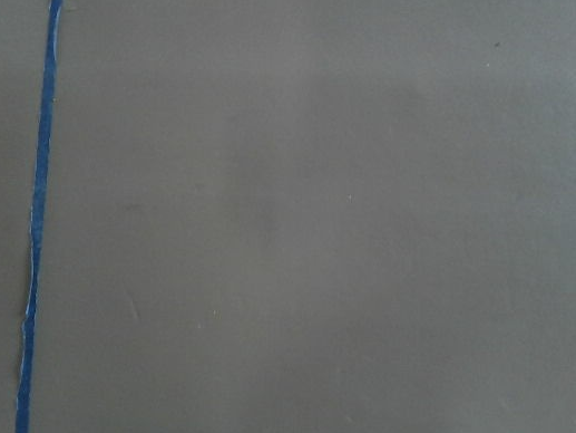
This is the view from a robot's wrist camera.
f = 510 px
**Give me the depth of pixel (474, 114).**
Approximately 30.5 centimetres.

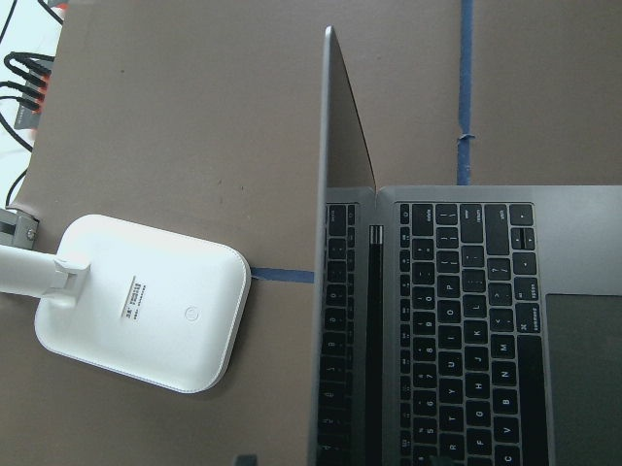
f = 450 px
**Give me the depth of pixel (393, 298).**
Approximately 35.4 centimetres.

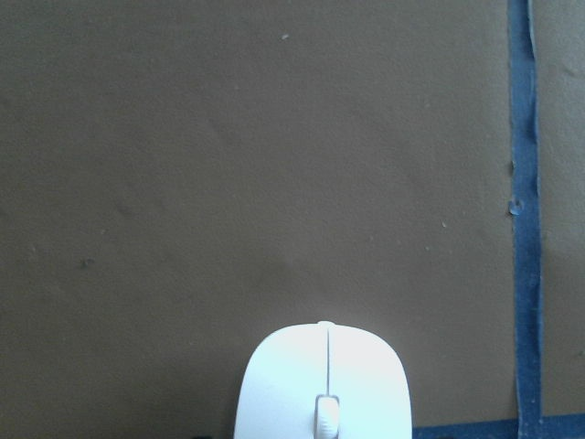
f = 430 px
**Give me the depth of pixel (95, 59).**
Approximately 14.7 centimetres.

